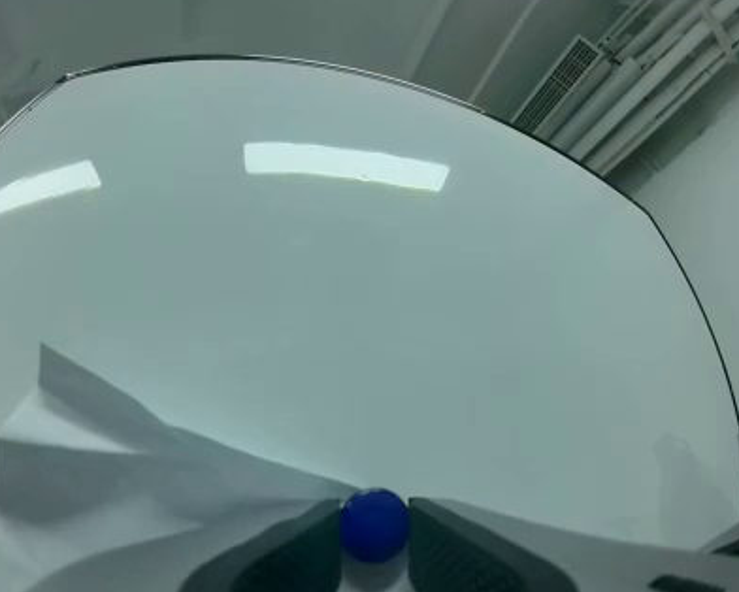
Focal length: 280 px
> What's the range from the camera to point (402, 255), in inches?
Its depth is about 6.7 inches.
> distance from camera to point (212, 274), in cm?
Depth: 13.0 centimeters.
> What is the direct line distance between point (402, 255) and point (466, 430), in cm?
Around 10.4 centimeters, point to point.
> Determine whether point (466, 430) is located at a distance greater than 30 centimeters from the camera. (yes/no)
no
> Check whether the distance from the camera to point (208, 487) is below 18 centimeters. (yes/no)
yes
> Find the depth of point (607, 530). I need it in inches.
I'd estimate 4.0 inches.
